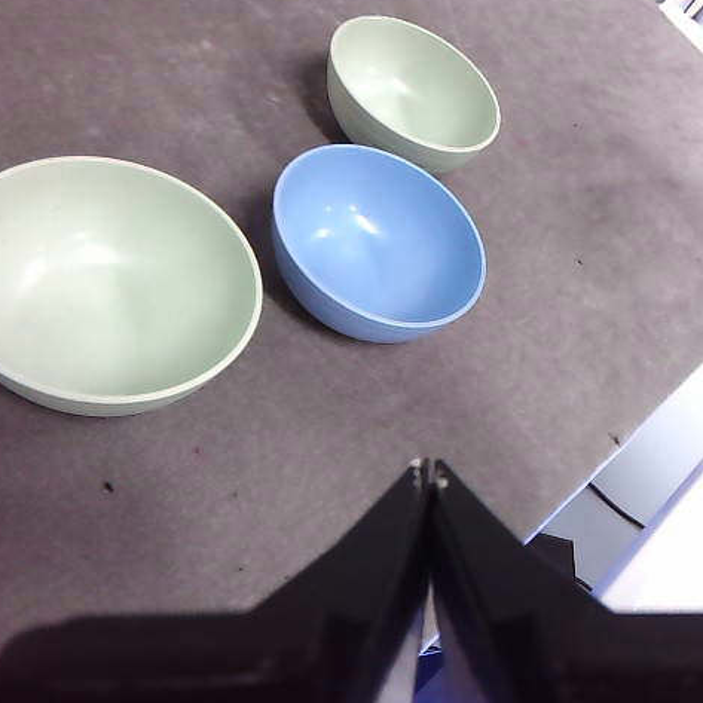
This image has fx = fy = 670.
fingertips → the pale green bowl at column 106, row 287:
11 in
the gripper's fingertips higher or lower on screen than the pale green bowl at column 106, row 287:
lower
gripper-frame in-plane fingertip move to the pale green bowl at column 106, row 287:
7 in left and 1 in down
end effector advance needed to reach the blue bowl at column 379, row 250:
13 in
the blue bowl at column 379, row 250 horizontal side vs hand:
left
